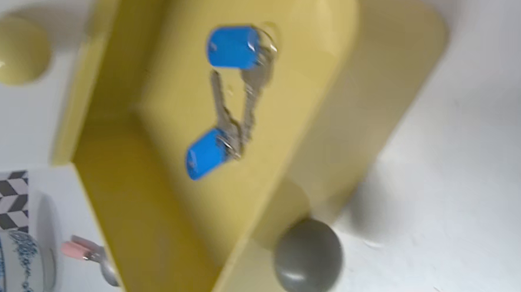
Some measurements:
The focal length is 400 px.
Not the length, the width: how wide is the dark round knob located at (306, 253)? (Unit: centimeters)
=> 2.5 centimeters
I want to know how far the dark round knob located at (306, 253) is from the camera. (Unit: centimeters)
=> 13.6 centimeters
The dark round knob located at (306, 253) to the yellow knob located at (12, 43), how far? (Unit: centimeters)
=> 14.0 centimeters
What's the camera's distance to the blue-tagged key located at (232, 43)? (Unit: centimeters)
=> 21.7 centimeters
